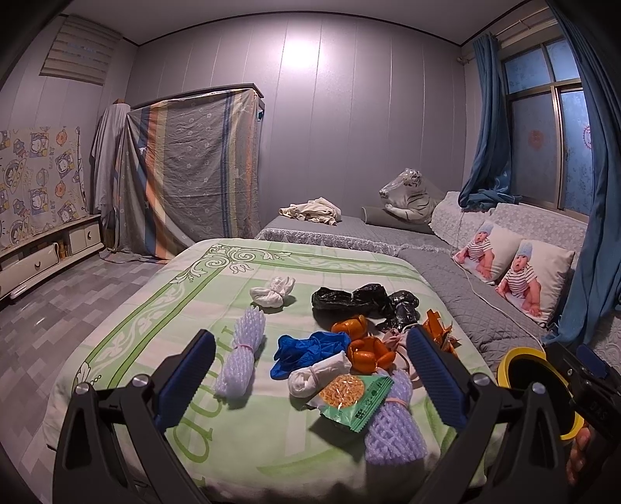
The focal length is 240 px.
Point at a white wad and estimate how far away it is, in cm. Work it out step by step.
Pixel: (271, 294)
Edges: (254, 303), (295, 284)
Size in pixels = √((295 − 254)² + (303 − 284)²) = 45 px
Actual size ≈ 9.0 cm
Distance = focal length × actual size / size in pixels = 240 × 9.0 / 45 = 48.0 cm
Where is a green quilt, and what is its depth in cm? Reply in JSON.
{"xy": [155, 330], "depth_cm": 33.0}
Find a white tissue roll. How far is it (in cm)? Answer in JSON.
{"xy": [318, 374], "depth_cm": 25.6}
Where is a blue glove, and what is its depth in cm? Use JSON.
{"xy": [306, 347], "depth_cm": 31.8}
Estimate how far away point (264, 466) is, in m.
0.164
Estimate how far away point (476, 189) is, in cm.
156.9
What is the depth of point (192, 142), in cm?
175.7
